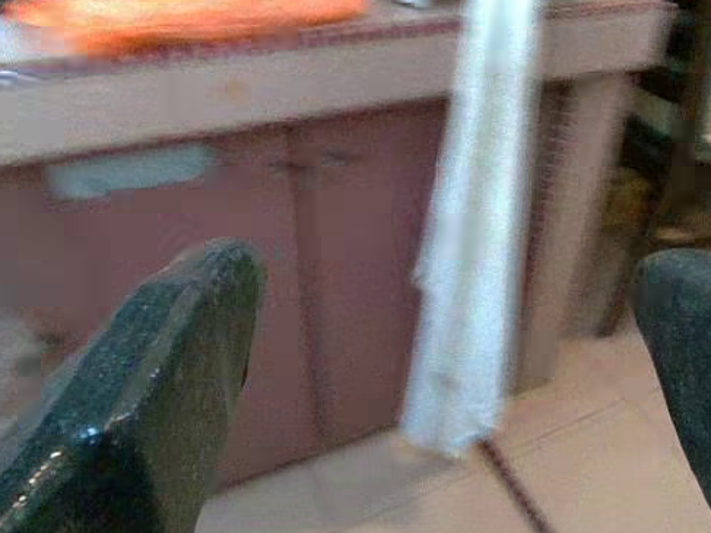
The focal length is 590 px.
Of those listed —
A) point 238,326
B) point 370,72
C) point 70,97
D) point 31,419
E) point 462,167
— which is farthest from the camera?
point 462,167

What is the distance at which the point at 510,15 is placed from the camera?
0.54 meters

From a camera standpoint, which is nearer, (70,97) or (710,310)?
(710,310)

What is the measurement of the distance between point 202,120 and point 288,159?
0.14m

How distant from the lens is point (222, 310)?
0.267 ft

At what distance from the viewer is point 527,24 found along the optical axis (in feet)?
1.78

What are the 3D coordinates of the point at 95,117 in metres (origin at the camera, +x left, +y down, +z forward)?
(0.217, -0.125, 0.498)

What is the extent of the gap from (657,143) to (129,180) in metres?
0.85

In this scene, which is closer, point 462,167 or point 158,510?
point 158,510

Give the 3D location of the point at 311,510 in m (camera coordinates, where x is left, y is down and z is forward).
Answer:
(0.069, 0.391, 0.977)

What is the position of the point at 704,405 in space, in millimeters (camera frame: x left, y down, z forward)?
(-48, 19, 78)

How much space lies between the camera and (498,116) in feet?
1.98

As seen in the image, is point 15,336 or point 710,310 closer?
point 710,310

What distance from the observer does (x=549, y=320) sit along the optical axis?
1002 mm

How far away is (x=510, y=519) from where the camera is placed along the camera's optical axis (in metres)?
0.94

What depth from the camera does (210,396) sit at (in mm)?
79

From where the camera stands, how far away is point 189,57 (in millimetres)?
499

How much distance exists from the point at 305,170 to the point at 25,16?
30.1cm

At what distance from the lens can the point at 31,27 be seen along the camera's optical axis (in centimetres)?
54.1

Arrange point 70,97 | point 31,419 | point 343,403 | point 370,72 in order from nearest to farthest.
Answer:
1. point 31,419
2. point 70,97
3. point 370,72
4. point 343,403

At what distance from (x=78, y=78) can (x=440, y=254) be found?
17.21 inches

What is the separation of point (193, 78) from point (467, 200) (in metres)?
0.33

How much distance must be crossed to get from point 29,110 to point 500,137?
439mm
